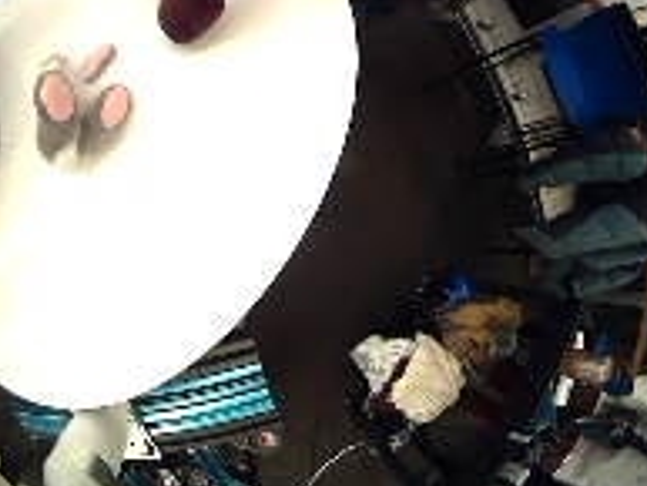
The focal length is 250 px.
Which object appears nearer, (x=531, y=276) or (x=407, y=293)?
(x=407, y=293)

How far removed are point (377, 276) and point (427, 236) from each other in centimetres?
38.1

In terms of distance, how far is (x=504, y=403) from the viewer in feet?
3.278

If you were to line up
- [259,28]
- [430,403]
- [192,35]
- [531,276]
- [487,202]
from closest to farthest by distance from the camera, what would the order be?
[192,35]
[259,28]
[430,403]
[487,202]
[531,276]

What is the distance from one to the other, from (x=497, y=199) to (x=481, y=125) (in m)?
0.552

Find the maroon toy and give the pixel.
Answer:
(189, 5)

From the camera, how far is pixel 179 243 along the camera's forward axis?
276 millimetres

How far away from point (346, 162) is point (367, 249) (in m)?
0.430

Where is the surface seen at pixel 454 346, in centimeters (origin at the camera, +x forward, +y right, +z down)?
(86.8, 50.1, 41.6)

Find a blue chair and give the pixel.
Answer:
(595, 68)

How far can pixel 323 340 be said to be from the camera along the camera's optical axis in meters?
1.153

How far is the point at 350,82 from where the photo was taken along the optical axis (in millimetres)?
328

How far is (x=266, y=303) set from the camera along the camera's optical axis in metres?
1.068

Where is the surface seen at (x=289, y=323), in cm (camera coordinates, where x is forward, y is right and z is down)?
(110.2, -15.2, 35.9)

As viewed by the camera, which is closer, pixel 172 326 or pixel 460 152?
pixel 172 326

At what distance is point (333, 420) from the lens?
1.189 metres

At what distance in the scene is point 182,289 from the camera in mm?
279

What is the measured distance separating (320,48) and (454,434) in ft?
6.801

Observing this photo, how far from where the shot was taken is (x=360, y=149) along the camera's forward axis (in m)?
1.173

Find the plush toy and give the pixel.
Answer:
[75,95]
